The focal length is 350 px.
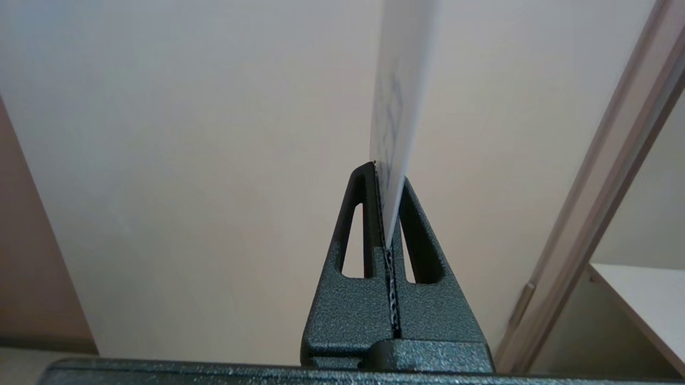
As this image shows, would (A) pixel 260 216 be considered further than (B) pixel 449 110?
Yes

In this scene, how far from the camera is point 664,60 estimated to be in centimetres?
45.0

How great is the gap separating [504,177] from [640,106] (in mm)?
200

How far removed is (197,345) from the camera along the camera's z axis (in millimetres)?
751

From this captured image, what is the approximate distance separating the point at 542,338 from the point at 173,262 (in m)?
0.738

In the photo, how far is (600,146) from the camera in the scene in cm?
51.2

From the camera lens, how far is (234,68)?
477mm

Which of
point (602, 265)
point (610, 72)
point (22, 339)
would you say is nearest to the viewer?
point (610, 72)

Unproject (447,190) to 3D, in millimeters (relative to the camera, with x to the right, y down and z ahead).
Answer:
(169, -7, 562)

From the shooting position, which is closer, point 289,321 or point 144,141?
point 144,141

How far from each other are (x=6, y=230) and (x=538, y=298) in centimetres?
107.3

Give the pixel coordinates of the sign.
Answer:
(402, 90)

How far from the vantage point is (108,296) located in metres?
0.685

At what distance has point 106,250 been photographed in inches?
24.82

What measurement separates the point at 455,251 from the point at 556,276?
0.621ft

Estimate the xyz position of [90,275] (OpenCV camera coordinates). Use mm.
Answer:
(-491, 157, 660)

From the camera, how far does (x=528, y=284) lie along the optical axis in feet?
2.131

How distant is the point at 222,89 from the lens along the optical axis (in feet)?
1.611
